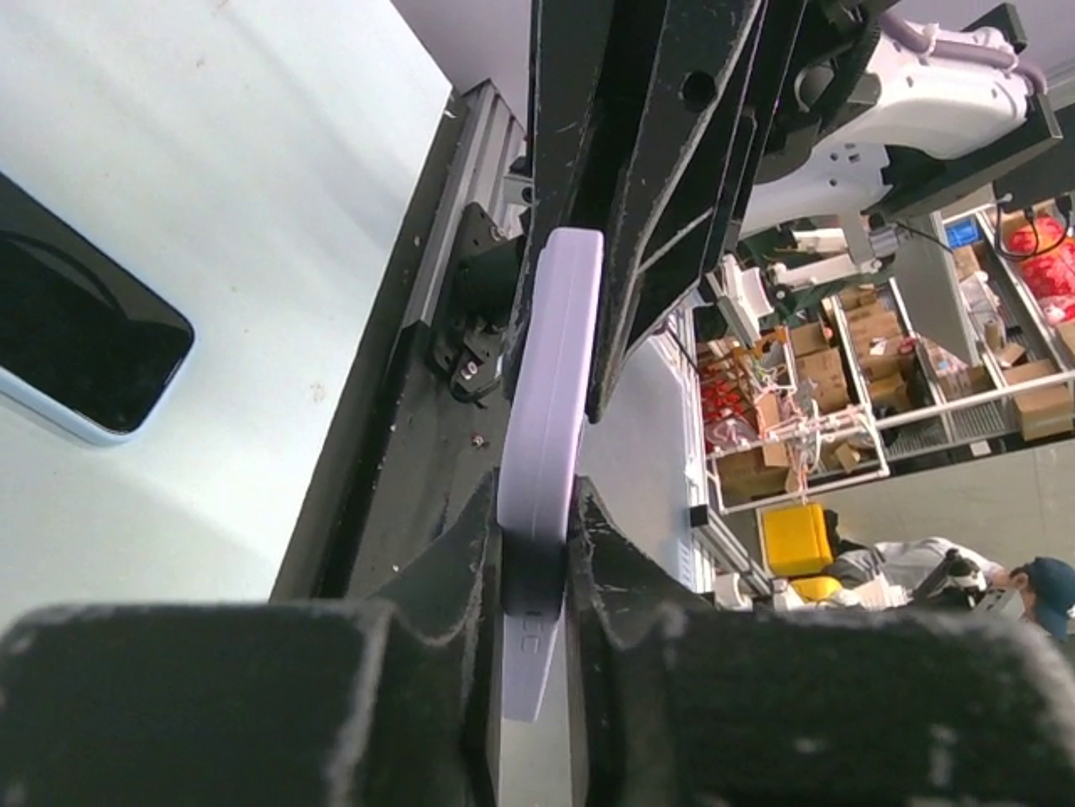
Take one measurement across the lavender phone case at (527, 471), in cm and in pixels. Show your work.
Real span: about 1.3 cm
Edge pixels: (501, 468), (573, 477)
Span in pixels = sqrt((573 - 501)^2 + (477 - 468)^2) = 73 px
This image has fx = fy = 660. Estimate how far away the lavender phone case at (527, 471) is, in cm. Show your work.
Depth = focal length * real span / span in pixels = 660 * 1.3 / 73 = 11.8 cm
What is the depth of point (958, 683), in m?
0.032
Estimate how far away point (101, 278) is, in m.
0.283
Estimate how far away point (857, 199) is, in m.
0.468
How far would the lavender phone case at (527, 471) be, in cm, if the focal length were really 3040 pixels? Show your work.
Depth = focal length * real span / span in pixels = 3040 * 1.3 / 73 = 54.1 cm
